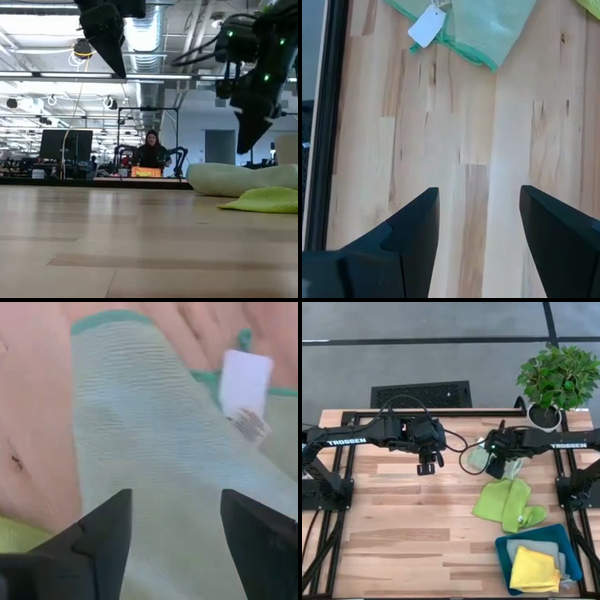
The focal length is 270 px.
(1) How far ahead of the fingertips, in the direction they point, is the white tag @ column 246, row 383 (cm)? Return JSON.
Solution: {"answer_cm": 10.1}
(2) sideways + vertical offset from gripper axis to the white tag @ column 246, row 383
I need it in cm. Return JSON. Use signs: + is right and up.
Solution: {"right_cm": 5.6, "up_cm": 3.5}
